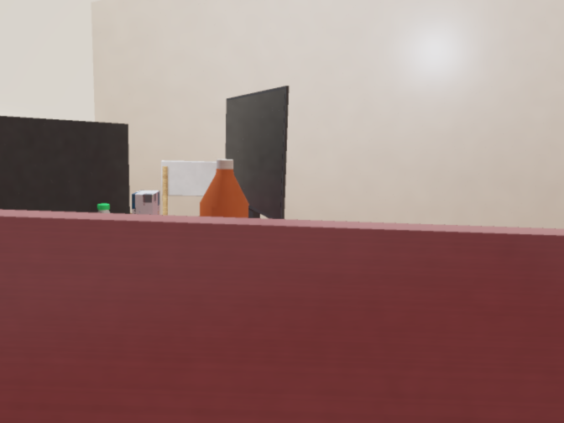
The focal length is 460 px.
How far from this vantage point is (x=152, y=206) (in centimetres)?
140.1

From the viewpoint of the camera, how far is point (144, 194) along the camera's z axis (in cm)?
139.6

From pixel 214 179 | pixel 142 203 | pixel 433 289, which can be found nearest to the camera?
pixel 433 289

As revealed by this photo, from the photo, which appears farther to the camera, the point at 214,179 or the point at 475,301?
the point at 214,179

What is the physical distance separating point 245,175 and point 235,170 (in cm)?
12.5

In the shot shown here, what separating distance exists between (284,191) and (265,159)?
0.547 ft

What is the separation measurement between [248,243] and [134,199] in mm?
1221

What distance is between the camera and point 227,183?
0.808 meters

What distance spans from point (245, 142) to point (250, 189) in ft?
0.552

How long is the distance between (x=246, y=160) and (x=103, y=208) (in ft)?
1.736

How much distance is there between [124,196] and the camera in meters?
1.890

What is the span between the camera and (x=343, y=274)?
0.841 ft

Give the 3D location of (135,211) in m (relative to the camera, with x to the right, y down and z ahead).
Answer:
(-0.445, -0.001, 1.402)

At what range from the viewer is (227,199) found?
2.621 feet

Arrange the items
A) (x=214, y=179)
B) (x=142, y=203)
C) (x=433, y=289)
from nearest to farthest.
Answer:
(x=433, y=289) → (x=214, y=179) → (x=142, y=203)

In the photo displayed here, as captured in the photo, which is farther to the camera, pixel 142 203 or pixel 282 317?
pixel 142 203

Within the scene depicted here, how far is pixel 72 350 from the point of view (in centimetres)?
26.4

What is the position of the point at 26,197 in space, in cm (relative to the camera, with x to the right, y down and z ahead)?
(-64.1, -3.5, 115.6)

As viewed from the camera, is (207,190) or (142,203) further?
(142,203)

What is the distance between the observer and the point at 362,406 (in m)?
0.270

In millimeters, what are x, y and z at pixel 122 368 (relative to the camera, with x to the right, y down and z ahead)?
(-92, 90, 266)

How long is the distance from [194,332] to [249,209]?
134.1 cm

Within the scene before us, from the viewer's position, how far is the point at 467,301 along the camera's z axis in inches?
10.20
